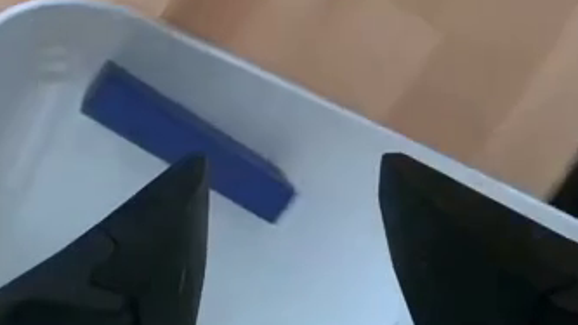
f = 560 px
Operator: Splitting the image down the middle, would the left piece hold less or more of the small blue block at (125, 105) than the right piece?
a: less
b: more
Robot: b
Operator: To keep the part of the white plastic tray at (21, 172) in the shot while discarding one half, left or right, which half goes?
a: left
b: right
Robot: b
Operator: Which way, left or right, should you tell someone standing behind the camera and facing the same way to turn so the white plastic tray at (21, 172) is straight ahead?
a: left
b: right
Robot: a
